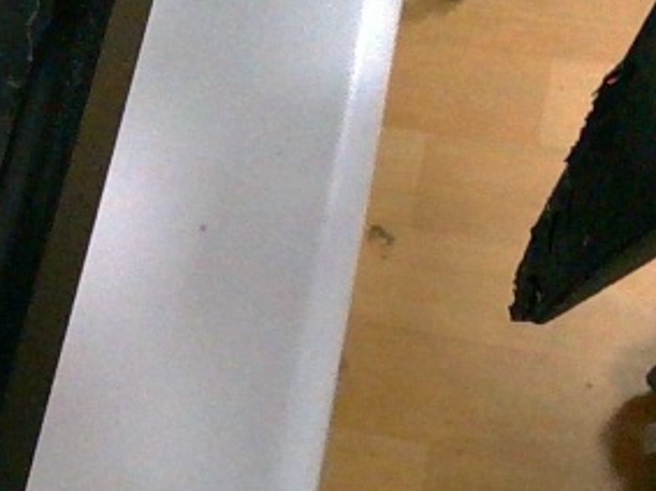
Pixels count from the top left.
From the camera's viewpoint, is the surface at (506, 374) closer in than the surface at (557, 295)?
No.
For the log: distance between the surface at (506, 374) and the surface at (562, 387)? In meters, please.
My estimate is 0.057 meters.
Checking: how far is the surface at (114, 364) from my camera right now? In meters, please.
I'd say 0.253 meters.
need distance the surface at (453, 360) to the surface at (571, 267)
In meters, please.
Close to 0.881 meters.
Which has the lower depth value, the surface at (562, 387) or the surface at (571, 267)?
The surface at (571, 267), it seems.
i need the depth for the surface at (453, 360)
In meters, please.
Around 1.016 meters.
